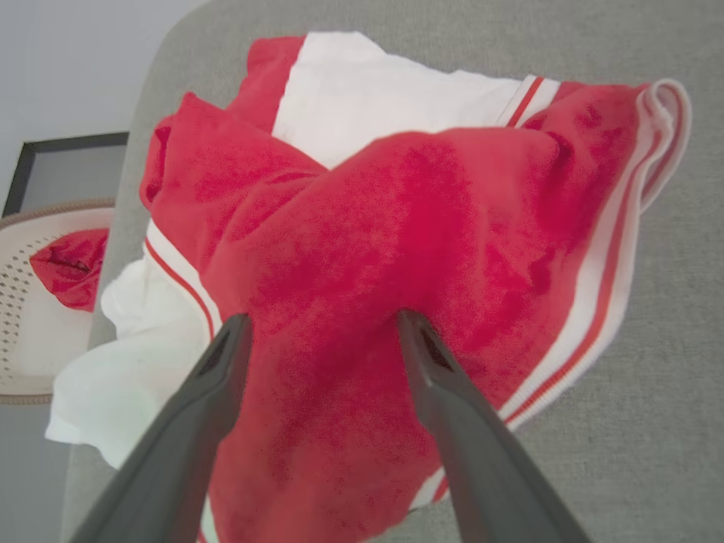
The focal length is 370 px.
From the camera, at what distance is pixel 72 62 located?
21.06 inches

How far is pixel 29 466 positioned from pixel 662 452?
82.9 centimetres

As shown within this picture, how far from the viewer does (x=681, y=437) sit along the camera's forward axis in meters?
0.161

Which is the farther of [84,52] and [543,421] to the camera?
[84,52]

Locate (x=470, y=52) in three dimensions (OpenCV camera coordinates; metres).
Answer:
(0.071, -0.144, 0.245)

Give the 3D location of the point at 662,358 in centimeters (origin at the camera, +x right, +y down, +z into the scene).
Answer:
(13.1, 3.8, 17.1)

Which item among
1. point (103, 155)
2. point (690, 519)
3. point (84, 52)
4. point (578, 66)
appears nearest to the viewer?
point (690, 519)

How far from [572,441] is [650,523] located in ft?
0.133

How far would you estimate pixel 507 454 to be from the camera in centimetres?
6.5

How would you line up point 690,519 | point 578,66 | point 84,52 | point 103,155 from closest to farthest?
point 690,519
point 578,66
point 84,52
point 103,155

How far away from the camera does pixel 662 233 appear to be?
19.1 cm

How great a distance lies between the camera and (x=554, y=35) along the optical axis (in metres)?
0.249

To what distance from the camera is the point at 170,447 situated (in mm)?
62

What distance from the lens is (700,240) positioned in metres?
0.188

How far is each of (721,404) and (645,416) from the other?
0.032 m

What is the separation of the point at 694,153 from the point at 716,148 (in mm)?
13

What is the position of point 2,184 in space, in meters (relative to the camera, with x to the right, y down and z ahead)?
(-0.648, -0.157, 0.599)

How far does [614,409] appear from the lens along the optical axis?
0.167 metres

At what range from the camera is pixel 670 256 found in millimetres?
187

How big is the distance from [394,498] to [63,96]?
818mm

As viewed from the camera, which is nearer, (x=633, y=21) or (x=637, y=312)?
(x=637, y=312)

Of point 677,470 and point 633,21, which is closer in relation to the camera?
point 677,470

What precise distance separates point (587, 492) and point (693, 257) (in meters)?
0.120
